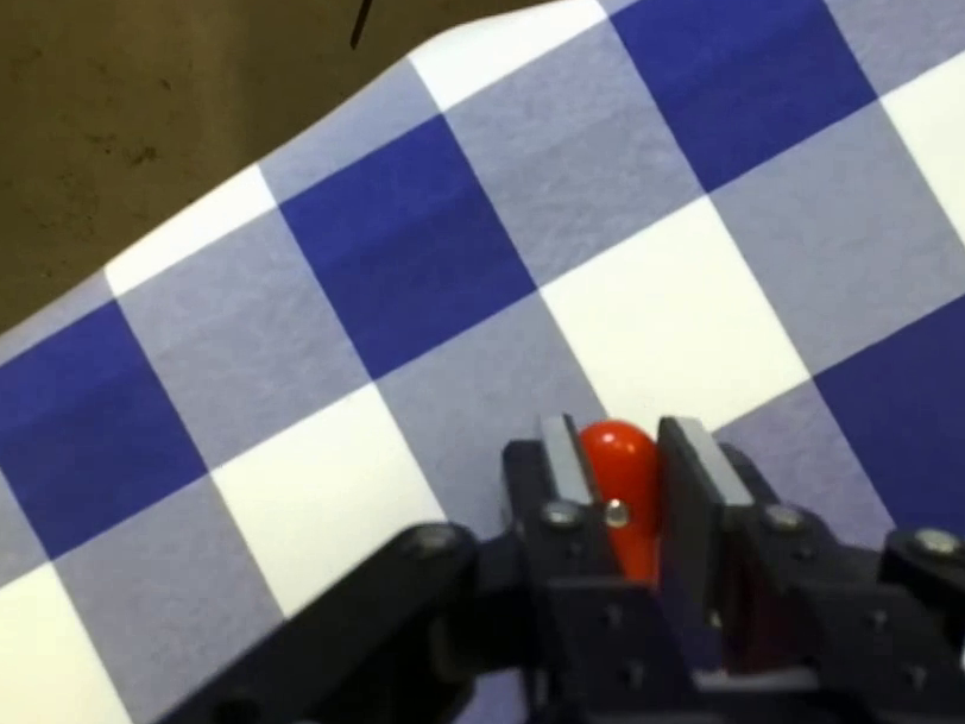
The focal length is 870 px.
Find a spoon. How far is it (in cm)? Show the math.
Location: (623, 474)
Opposite edges: (611, 420), (658, 572)
Size in pixels = √((658 - 611)² + (572 - 420)²) = 159 px
Real size ≈ 3.1 cm
Depth = focal length × real size / size in pixels = 870 × 3.1 / 159 = 17.0 cm
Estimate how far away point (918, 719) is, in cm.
8.3
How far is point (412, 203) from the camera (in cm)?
19.1
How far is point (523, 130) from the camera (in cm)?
19.0
